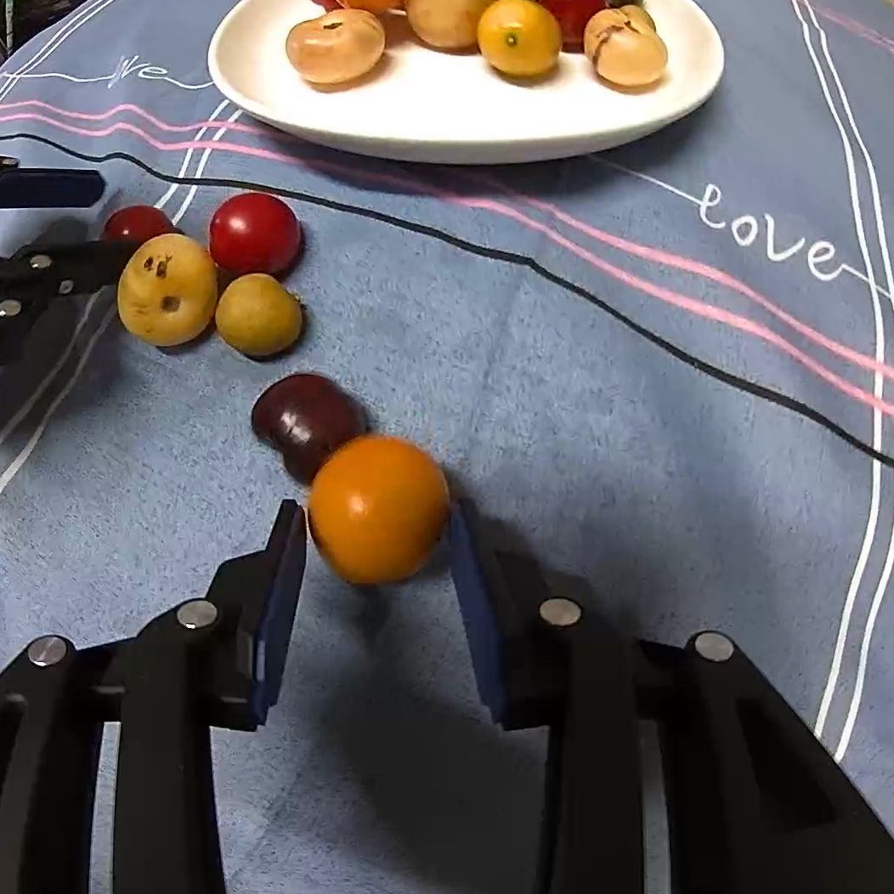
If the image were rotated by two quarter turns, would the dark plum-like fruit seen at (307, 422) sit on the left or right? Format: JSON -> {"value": "right"}
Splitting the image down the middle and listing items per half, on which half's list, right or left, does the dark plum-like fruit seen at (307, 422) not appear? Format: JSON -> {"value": "right"}
